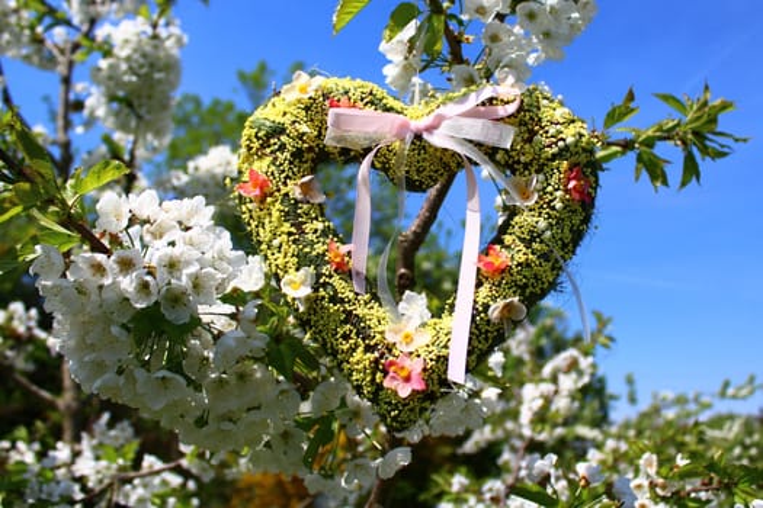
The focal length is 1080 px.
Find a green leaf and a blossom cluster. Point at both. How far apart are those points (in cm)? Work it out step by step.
Green leaf: pixel (35, 158), depth: about 77.1 cm
Blossom cluster: pixel (199, 341), depth: about 79.1 cm
Gap in the image plane: about 17.5 cm
Depth gap = 79.1 - 77.1 = 2.0 cm
Total distance = sqrt(gap in the image plane^2 + depth gap^2) = sqrt(17.5^2 + 2.0^2) = 17.6 cm
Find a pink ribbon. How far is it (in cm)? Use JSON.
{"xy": [448, 138], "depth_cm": 84.6}
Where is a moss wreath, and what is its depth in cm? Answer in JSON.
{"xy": [316, 238], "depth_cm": 84.4}
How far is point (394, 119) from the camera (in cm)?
86.1
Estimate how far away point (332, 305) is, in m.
0.820
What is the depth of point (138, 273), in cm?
73.1
